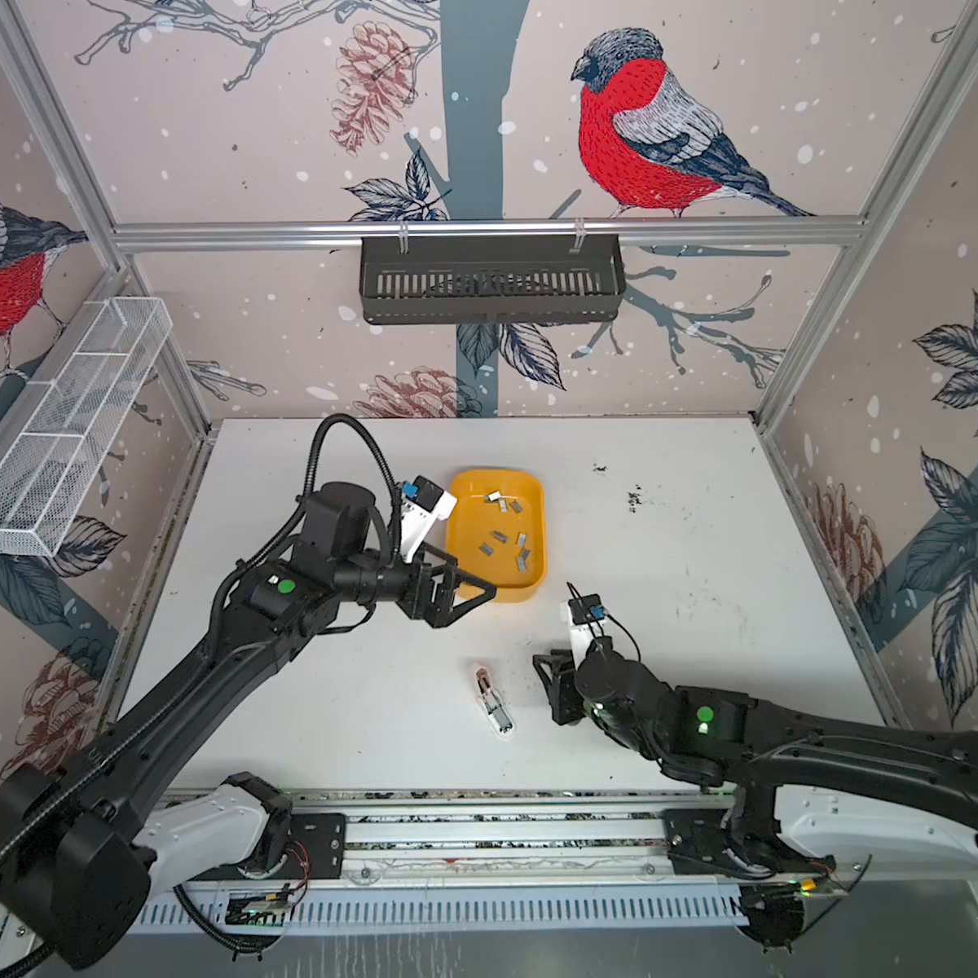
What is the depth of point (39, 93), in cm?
77.8
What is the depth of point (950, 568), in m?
0.790
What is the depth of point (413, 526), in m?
0.658
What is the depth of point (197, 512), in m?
1.113
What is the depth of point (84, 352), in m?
0.851
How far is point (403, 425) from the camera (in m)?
1.248
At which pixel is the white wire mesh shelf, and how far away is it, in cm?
(22, 507), 71.0 cm
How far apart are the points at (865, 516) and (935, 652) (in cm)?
22.6
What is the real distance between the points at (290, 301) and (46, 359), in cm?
39.9
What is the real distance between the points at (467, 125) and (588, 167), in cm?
19.3
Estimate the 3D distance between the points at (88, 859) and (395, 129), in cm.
89.7
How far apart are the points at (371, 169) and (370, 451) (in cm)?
50.1
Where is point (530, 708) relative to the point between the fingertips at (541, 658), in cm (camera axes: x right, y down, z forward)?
-0.7, 9.5, 6.7
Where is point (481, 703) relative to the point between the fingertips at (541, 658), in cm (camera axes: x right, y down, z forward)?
-7.8, 8.2, 5.4
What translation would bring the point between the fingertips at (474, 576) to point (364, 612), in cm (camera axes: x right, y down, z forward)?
-12.5, 3.0, -5.8
